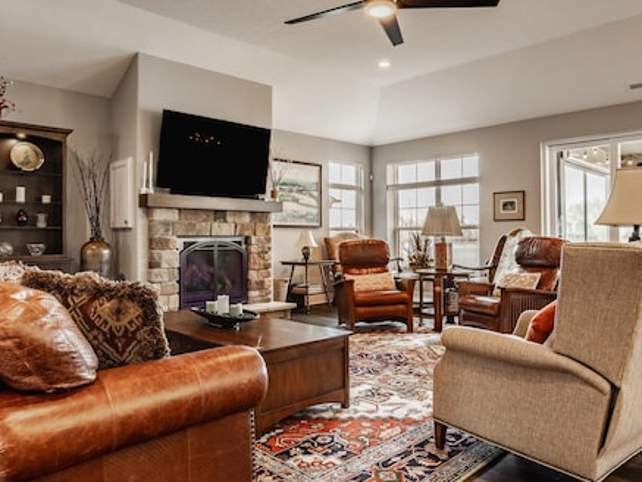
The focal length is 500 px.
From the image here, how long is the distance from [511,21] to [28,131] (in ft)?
15.6

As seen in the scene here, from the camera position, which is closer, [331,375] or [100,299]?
[100,299]

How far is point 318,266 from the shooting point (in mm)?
7578

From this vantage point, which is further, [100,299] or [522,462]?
[522,462]

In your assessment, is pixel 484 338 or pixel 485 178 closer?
pixel 484 338

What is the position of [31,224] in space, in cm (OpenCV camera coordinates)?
(-295, -17, 514)

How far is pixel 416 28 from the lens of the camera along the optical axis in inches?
198

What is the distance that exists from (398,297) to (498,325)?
112 cm

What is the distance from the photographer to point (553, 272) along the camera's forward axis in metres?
4.62

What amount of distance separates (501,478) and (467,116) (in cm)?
576

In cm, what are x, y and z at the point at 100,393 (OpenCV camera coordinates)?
(-63, 44, 144)

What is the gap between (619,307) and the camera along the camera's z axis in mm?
1715

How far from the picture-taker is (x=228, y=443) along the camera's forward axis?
5.96 feet

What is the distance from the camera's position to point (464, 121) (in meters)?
7.17

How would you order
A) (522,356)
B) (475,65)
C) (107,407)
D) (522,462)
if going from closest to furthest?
(107,407) → (522,356) → (522,462) → (475,65)

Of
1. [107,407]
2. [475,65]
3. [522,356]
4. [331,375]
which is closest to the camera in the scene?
[107,407]

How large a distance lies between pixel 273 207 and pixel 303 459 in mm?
4104

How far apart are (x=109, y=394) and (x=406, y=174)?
24.2 feet

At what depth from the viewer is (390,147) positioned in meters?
8.42

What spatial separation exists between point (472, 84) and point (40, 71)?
492 centimetres

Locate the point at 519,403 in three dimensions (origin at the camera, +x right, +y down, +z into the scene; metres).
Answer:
(0.80, 0.65, 2.00)

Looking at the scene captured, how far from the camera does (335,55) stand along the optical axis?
19.1ft

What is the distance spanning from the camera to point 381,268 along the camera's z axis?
228 inches
